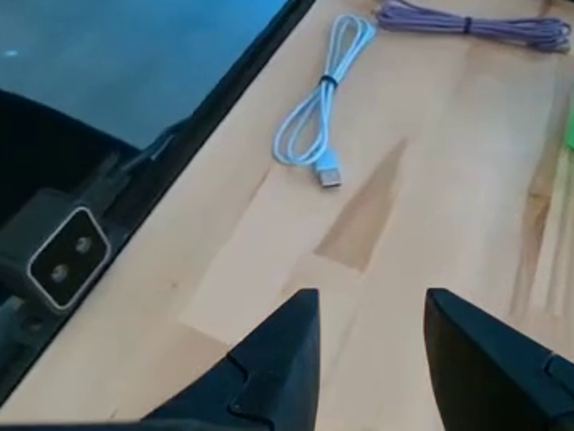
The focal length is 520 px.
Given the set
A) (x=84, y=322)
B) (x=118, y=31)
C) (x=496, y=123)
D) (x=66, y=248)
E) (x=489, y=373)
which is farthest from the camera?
(x=118, y=31)

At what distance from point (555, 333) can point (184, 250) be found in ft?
0.71

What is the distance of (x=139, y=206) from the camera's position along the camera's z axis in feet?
1.07

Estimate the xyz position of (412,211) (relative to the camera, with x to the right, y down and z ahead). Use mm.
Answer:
(80, -3, 326)

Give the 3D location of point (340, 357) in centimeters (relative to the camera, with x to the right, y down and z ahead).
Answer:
(2.8, 7.4, 27.1)

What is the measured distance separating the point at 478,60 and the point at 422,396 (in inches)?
11.09

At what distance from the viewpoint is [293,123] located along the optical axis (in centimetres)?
37.0

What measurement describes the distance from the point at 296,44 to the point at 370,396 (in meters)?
0.28

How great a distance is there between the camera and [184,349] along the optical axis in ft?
0.90

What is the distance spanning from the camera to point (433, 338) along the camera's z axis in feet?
0.31

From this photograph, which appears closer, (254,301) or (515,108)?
(254,301)

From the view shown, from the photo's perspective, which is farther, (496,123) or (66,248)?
(496,123)

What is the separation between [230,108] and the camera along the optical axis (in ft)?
1.25

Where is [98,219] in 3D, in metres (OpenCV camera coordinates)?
(-0.100, 0.002, 0.289)

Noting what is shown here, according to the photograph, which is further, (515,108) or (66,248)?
(515,108)

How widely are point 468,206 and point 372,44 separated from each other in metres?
0.17

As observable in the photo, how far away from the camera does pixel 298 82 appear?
396mm

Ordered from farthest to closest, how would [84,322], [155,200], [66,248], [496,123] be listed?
[496,123], [155,200], [84,322], [66,248]

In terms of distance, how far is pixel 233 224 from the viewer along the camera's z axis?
321mm

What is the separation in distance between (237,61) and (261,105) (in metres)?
0.05

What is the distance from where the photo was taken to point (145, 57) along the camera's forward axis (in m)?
1.68

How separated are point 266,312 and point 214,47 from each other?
155.0 cm

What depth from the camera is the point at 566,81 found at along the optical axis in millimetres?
398
